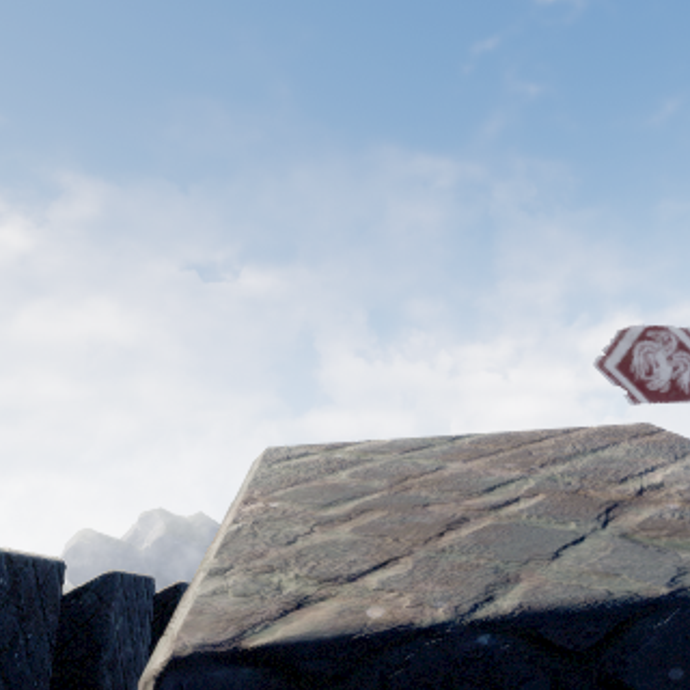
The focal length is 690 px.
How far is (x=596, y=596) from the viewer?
104cm

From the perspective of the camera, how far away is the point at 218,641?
1.04 metres

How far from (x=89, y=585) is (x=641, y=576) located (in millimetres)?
5786

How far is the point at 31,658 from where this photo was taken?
457cm

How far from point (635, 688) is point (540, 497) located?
0.61 m

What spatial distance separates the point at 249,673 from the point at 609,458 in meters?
1.22

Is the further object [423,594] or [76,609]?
[76,609]

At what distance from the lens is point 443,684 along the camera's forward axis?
38.4 inches

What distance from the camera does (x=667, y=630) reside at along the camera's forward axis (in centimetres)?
98

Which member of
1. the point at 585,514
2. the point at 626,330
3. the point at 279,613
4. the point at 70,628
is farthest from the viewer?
the point at 626,330

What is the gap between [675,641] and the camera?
98cm

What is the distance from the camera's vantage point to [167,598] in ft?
28.0

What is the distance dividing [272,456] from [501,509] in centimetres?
87

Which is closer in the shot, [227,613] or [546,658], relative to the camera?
[546,658]

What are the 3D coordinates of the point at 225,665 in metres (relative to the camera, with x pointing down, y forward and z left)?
(0.42, 1.00, 0.14)

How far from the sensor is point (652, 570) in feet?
3.61

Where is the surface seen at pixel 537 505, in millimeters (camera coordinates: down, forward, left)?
(353, 1489, -432)

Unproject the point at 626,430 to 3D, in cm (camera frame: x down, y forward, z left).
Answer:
(29, 221, -95)

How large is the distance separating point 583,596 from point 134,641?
253 inches

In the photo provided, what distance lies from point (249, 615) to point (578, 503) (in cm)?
75

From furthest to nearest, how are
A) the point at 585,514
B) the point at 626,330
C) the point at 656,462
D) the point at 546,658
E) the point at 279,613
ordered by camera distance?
the point at 626,330
the point at 656,462
the point at 585,514
the point at 279,613
the point at 546,658

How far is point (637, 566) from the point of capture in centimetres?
112

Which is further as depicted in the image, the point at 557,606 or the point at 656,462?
the point at 656,462
